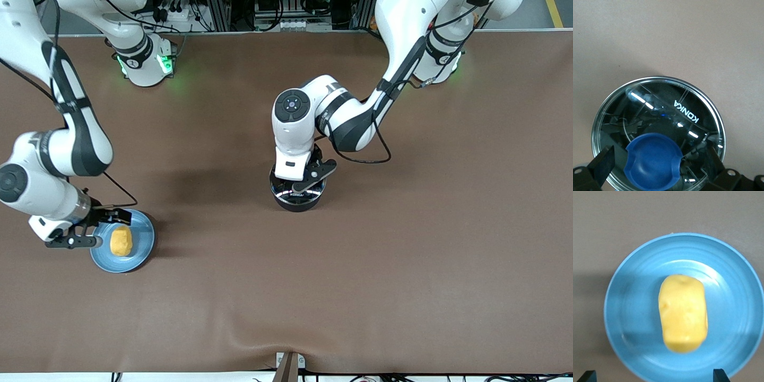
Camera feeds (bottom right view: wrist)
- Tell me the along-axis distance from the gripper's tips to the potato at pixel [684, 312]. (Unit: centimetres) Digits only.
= 5.4
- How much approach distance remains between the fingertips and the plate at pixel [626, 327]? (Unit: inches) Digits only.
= 3.8
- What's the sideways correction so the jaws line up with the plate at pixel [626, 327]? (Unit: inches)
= left 1.7
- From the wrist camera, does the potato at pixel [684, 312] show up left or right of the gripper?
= right
